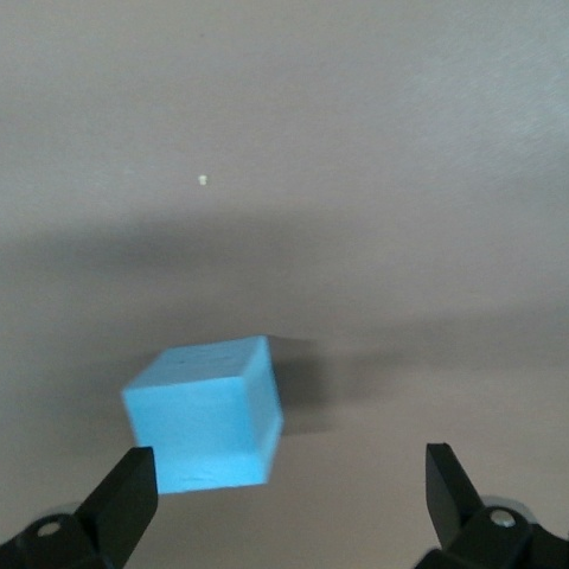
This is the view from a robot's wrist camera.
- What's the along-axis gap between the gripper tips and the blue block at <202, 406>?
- 4.2 centimeters
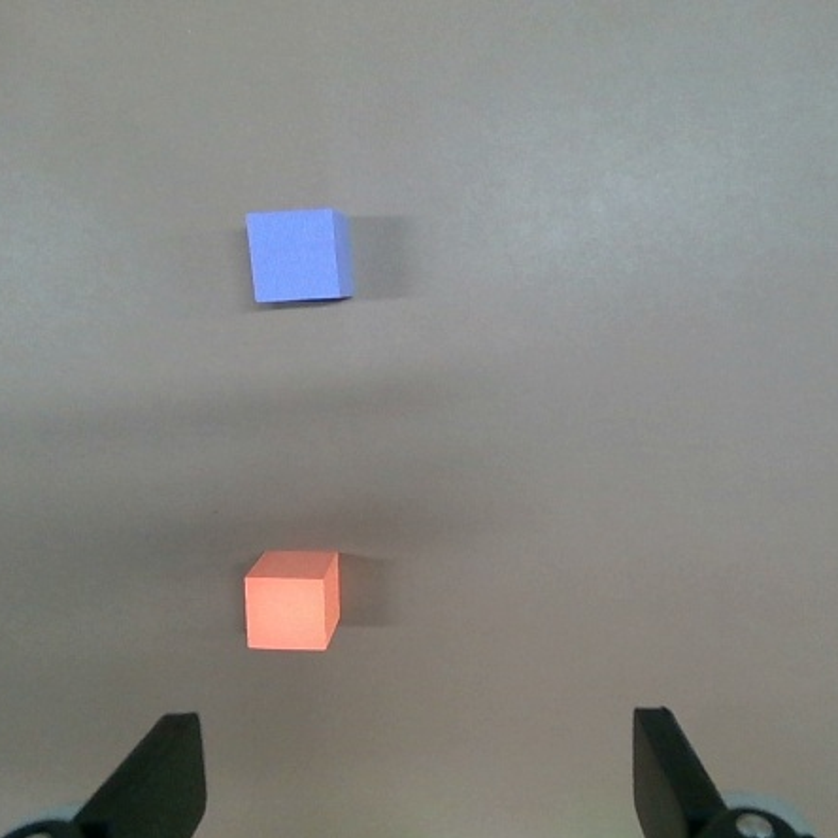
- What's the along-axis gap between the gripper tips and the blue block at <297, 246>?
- 35.8 centimeters
